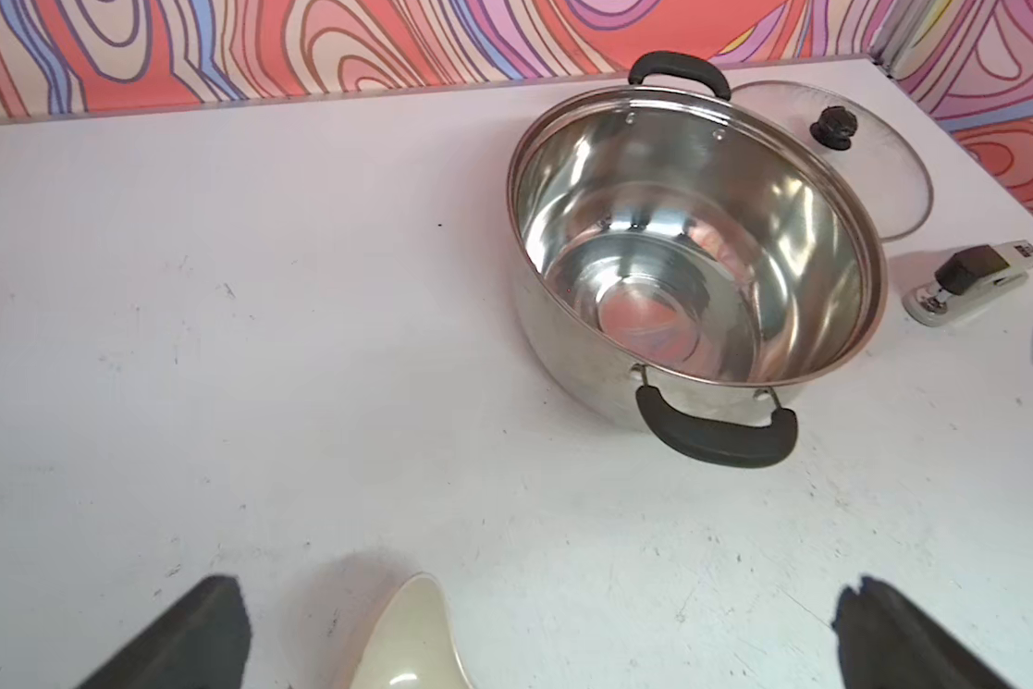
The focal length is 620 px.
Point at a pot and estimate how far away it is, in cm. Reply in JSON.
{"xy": [698, 245], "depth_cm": 54.5}
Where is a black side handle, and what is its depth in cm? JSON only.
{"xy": [673, 64], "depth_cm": 51.9}
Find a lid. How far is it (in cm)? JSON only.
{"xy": [865, 149], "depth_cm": 70.4}
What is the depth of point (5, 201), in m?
0.48
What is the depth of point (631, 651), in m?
0.35
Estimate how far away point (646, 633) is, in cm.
36.1
